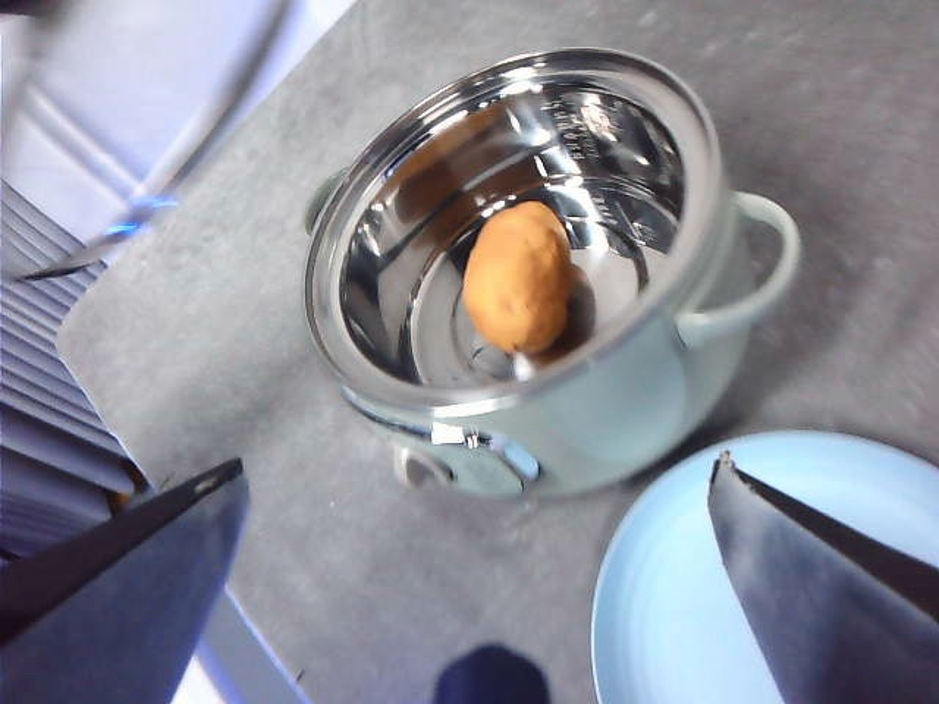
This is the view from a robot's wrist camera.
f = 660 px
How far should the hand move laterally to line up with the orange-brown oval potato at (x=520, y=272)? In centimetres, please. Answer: right 2.2
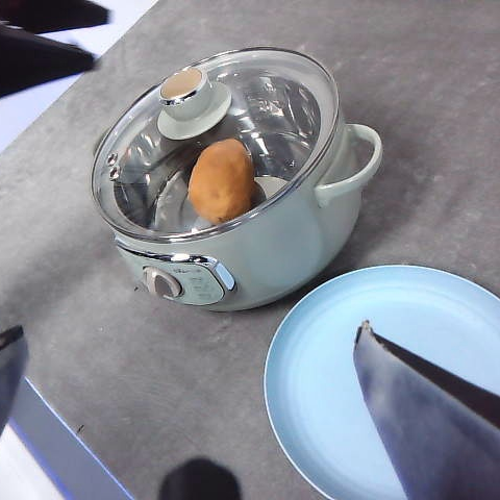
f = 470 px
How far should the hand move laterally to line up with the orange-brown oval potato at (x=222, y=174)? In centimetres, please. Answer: right 2.9
